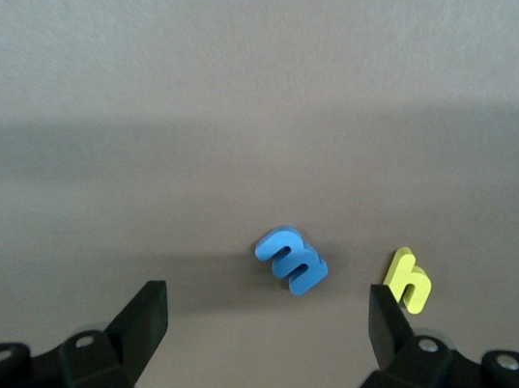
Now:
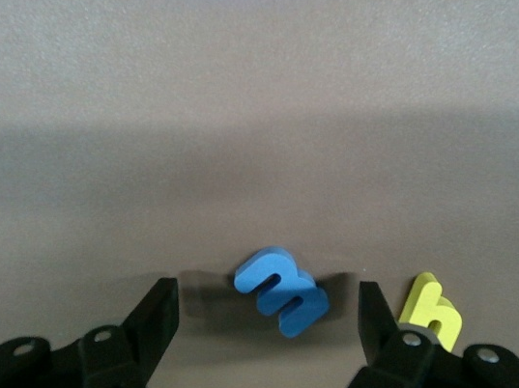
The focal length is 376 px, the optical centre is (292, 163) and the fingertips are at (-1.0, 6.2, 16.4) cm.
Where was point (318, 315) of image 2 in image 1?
[319, 278]
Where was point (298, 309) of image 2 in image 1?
[304, 274]
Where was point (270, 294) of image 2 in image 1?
[283, 262]
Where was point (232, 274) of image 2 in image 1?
[253, 246]
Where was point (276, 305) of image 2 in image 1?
[287, 270]
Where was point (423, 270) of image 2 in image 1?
[402, 245]
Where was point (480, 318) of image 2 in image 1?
[446, 283]
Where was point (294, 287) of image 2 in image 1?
[301, 256]
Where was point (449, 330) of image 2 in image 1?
[421, 291]
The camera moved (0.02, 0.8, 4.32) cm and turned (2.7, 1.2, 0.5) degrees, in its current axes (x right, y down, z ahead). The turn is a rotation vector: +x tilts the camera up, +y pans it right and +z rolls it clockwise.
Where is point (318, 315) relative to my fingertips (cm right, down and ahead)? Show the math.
Match in image 1: (319, 278)
Lens distortion: small
Corrected for the turn = (319, 278) rotated by (-2.7, -1.2, -0.5) degrees = (313, 297)
Disparity in y = 297 - 315 = -18 px
Pixels from centre = 297 - 163 = 134 px
Depth = (focal length * move down - pixels from centre * move ahead) / disparity = (376 * 0.8 - 134 * 4.32) / (-18) = (300.8 - 578.88) / (-18) = -278.08 / (-18) = 15.4 cm
Right of the camera = (x - centre x) * depth / focal length = (318 - 292) * 15.4 / 376 = 1.1 cm
Down from the camera = (y - centre y) * depth / focal length = (315 - 163) * 15.4 / 376 = 6.2 cm
From the fingertips = (right, down, depth) - fingertips = (1.1, 6.2, 15.4) - (-1.0, 6.2, 16.4) = (2.1, 0.0, -1.0) cm
Between the fingers? maybe
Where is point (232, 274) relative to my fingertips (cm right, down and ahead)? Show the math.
Match in image 1: (253, 246)
Lens distortion: small
Corrected for the turn = (253, 246) rotated by (-2.7, -1.2, -0.5) degrees = (245, 265)
Disparity in x = 245 - 232 = 13 px
Pixels from centre = 245 - 292 = -47 px
Depth = (focal length * move right - pixels from centre * move ahead) / disparity = (376 * 0.02 - (-47) * 4.32) / 13 = (7.52 - (-203.04)) / 13 = 210.56 / 13 = 16.2 cm
Right of the camera = (x - centre x) * depth / focal length = (232 - 292) * 16.2 / 376 = -2.6 cm
Down from the camera = (y - centre y) * depth / focal length = (274 - 163) * 16.2 / 376 = 4.8 cm
From the fingertips = (right, down, depth) - fingertips = (-2.6, 4.8, 16.2) - (-1.0, 6.2, 16.4) = (-1.6, -1.4, -0.2) cm
Between the fingers? maybe
